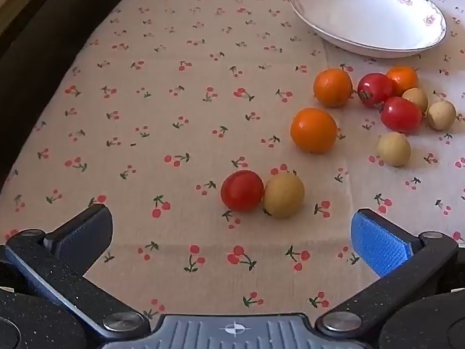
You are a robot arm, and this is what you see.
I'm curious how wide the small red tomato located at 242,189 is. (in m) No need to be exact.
Approximately 0.03 metres
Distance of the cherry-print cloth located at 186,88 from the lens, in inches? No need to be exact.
Approximately 13 inches
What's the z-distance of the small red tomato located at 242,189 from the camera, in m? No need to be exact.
Approximately 0.25 metres
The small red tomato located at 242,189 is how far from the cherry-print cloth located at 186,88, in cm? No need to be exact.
Approximately 13 centimetres
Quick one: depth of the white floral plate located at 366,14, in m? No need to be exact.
Approximately 0.43 metres
